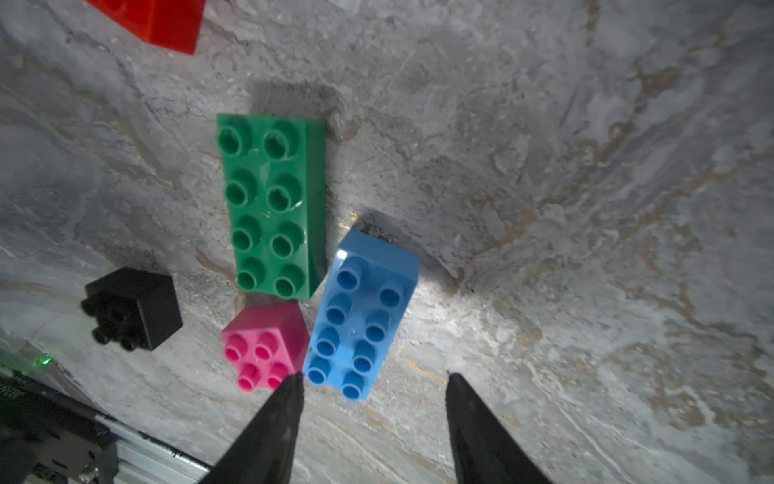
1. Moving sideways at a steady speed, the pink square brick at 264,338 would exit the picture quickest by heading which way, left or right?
left
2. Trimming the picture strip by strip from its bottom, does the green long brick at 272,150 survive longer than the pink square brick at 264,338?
yes
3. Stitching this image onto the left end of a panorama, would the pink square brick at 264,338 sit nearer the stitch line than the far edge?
no
